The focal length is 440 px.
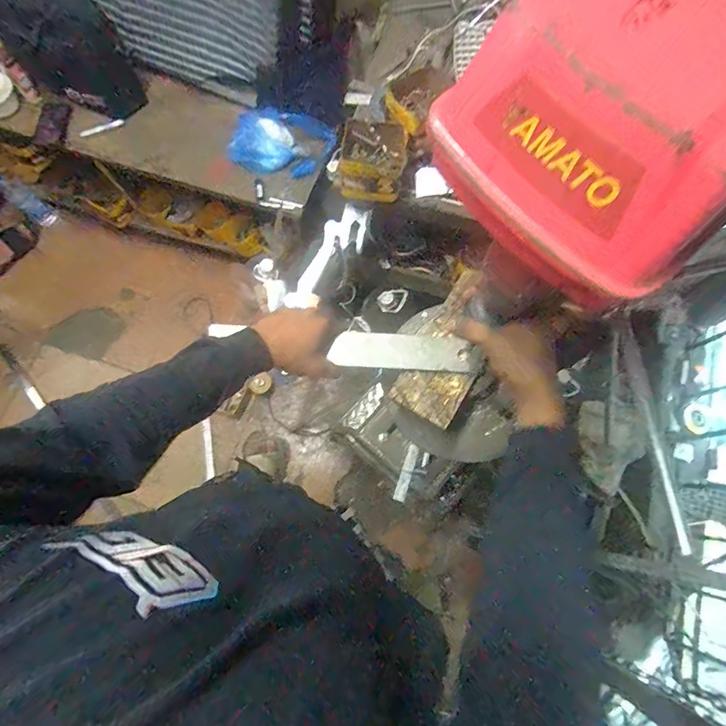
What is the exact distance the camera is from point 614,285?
0.221 m

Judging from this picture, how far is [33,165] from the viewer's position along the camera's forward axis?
1.498 metres

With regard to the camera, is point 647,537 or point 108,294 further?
point 108,294

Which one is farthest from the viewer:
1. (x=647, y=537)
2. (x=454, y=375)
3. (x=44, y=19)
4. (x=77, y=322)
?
(x=77, y=322)

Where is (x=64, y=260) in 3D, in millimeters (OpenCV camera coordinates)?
(-1216, -418, 1782)

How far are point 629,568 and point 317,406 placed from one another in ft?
3.265

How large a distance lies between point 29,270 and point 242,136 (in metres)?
1.166

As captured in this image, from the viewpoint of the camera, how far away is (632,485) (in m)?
1.121

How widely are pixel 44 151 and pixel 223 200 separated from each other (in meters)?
0.628

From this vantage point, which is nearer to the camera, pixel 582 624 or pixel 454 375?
pixel 454 375

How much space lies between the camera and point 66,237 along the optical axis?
1.735m

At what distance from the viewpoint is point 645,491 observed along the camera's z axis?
3.566 ft

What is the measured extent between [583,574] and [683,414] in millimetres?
489

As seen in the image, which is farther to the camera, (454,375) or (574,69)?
(454,375)

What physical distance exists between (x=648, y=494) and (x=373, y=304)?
860 millimetres

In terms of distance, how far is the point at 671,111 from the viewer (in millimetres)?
184

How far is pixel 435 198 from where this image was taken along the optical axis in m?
0.892

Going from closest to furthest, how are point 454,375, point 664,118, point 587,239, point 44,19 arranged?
point 664,118 < point 587,239 < point 454,375 < point 44,19

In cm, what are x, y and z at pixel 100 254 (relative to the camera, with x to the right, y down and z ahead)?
(-105.5, -43.5, 175.4)

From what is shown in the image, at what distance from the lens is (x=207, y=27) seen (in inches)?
49.56

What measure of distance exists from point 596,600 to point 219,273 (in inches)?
62.28

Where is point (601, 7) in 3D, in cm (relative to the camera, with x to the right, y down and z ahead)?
(10.8, -16.1, 19.9)

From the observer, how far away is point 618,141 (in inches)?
7.59
